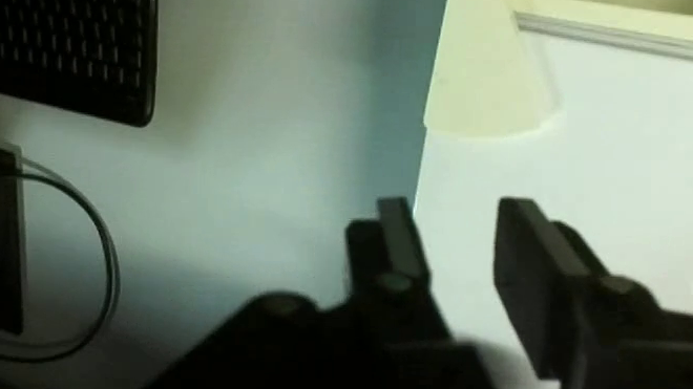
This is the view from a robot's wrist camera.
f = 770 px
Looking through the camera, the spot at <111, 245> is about 842 mm away.
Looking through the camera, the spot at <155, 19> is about 710 mm away.
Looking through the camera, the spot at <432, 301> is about 127 mm away.
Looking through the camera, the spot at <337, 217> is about 712 mm away.
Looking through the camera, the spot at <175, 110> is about 744 mm away.
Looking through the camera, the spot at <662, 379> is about 101 mm away.
